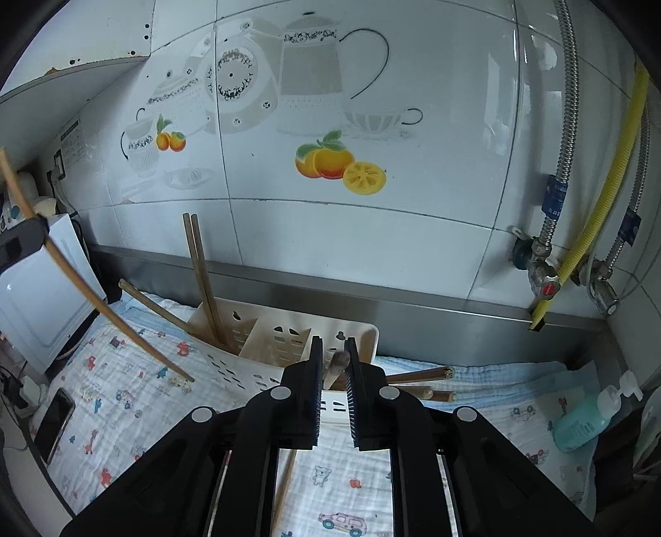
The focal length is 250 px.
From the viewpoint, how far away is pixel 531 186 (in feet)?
0.654

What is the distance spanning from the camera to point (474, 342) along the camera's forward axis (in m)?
0.319

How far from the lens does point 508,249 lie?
9.94 inches

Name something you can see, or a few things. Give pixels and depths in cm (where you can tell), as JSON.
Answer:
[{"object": "wooden utensil", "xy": [336, 366]}, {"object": "teal bottle", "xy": [586, 421]}, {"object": "phone", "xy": [53, 421]}, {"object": "slanted stick", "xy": [82, 281]}, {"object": "printed quilted cloth", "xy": [124, 393], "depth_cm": 29.1}, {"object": "cream utensil caddy", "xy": [264, 351], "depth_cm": 27.2}]

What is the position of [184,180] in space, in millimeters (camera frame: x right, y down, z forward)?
(-209, -145, 303)

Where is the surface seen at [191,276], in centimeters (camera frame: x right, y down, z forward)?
(-23.1, -0.8, 38.3)

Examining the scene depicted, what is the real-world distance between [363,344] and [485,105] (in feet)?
0.909

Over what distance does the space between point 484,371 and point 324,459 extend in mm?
279

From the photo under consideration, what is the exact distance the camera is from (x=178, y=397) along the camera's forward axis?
12.04 inches

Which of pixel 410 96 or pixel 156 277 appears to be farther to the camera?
pixel 156 277

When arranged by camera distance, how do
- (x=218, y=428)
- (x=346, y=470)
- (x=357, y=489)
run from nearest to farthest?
1. (x=218, y=428)
2. (x=357, y=489)
3. (x=346, y=470)

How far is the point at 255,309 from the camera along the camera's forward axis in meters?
0.269

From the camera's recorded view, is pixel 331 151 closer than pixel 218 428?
No

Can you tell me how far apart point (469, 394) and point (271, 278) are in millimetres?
341

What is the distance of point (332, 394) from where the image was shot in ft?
0.759

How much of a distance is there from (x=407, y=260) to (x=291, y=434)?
270 mm

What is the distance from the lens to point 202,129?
0.821ft

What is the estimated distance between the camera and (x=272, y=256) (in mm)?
350
